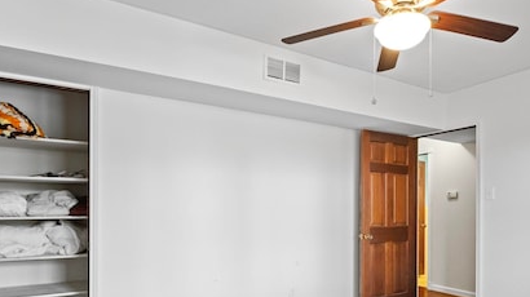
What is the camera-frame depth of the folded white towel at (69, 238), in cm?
347.5
